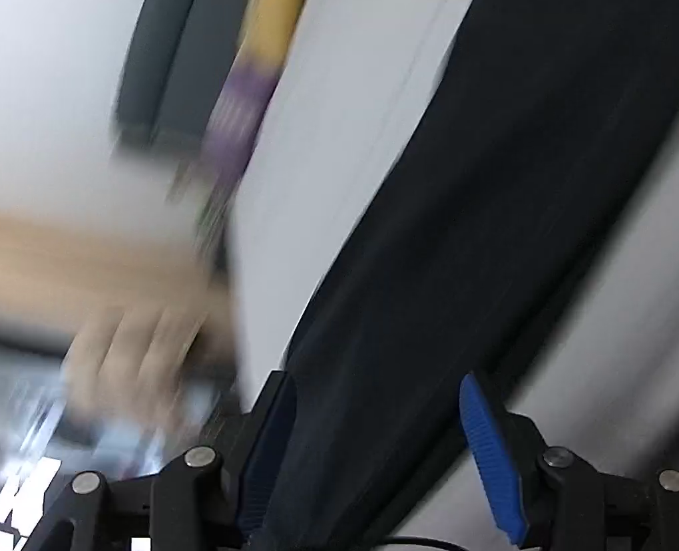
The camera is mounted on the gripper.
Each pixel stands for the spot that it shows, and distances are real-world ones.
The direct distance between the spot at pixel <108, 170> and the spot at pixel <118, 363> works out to 1.18 m.
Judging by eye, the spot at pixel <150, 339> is 1.54 m from the camera.
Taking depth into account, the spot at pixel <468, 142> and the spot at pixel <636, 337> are 0.15 m apart.
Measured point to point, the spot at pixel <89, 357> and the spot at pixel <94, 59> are 1.50 m apart.
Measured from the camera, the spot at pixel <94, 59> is 1.66 m away.
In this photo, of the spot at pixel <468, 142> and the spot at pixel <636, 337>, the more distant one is the spot at pixel <468, 142>.
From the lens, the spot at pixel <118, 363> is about 1.39 m away.
